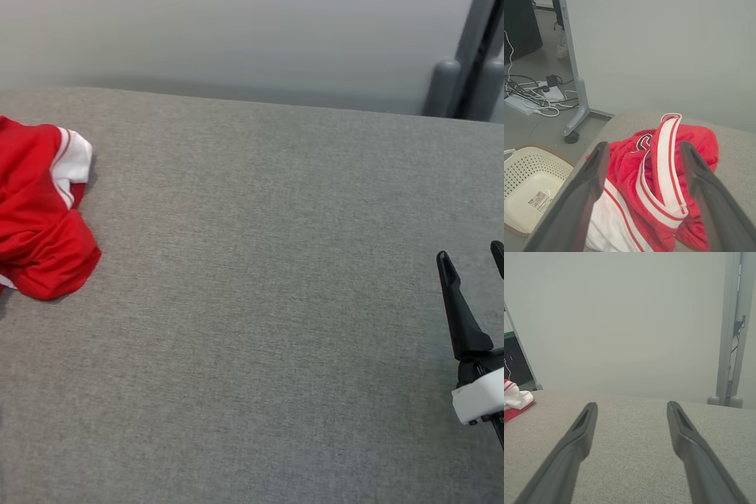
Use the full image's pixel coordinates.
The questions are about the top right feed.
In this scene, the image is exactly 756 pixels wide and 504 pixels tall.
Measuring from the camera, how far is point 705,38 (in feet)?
1.755

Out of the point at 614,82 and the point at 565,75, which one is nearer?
the point at 614,82

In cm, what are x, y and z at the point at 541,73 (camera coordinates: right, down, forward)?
(-68.1, -40.4, 145.3)

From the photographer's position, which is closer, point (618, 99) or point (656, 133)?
point (656, 133)

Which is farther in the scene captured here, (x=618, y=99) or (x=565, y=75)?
(x=565, y=75)

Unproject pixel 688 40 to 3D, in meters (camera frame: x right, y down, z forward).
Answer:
(0.185, -0.272, 0.557)

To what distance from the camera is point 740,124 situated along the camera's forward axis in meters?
0.667

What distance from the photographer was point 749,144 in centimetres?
38.0

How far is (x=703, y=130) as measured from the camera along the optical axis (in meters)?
0.249

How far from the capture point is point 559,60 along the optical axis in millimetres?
1648

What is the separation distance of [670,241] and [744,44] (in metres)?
0.576

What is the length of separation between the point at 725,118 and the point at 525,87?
4.001 feet

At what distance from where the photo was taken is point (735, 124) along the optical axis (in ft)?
2.213

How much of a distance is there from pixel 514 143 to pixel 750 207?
3.181 feet

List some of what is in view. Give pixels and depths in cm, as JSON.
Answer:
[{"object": "cream perforated basket", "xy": [520, 184], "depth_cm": 69.2}, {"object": "white power strip", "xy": [520, 103], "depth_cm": 109.4}, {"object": "garment", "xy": [666, 166], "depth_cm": 21.1}]

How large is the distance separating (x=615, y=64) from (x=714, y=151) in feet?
1.874

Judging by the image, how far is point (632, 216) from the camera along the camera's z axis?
211 millimetres

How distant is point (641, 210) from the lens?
188 mm
